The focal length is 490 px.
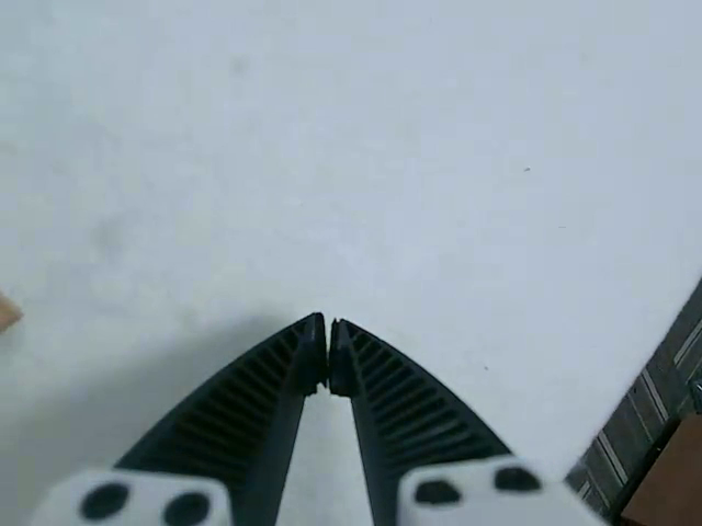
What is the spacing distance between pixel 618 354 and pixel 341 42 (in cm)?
15.7

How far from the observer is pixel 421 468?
79 millimetres

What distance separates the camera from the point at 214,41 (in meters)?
0.13

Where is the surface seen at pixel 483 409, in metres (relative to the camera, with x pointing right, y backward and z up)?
(0.041, -0.167, -0.049)

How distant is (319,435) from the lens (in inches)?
5.55

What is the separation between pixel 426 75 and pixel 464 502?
0.13 m

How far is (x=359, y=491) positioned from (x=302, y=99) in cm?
11.5

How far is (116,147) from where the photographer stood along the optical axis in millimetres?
118

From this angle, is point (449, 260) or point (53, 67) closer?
point (53, 67)

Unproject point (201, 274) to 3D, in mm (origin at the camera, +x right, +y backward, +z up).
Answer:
(-40, -125, -3)

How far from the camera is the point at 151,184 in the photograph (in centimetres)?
12.1

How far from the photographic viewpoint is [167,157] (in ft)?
0.40

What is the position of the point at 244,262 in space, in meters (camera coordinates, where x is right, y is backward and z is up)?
(-0.031, -0.129, 0.000)

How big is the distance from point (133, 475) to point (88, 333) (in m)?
0.05

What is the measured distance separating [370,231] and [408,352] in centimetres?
3.9

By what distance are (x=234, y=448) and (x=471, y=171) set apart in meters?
0.12

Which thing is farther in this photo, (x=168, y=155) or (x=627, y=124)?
(x=627, y=124)

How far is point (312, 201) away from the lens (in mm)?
139

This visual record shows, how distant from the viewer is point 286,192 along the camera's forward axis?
0.14 metres

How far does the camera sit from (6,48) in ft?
0.35

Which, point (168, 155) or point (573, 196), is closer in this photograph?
point (168, 155)
